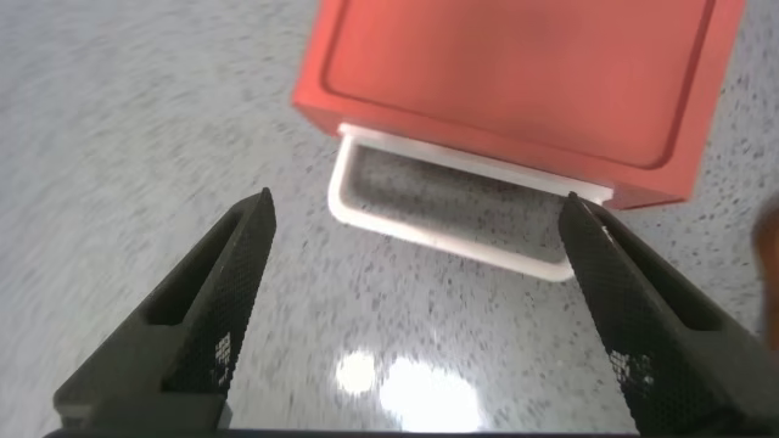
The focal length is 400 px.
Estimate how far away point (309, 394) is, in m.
0.276
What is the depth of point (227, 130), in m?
0.295
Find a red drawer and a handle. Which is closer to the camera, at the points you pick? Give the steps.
Red drawer: at (511, 84), depth ≈ 19.3 cm
Handle: at (441, 240), depth ≈ 22.4 cm
Compare the depths: 19.3 < 22.4
Answer: red drawer
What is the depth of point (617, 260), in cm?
9.4
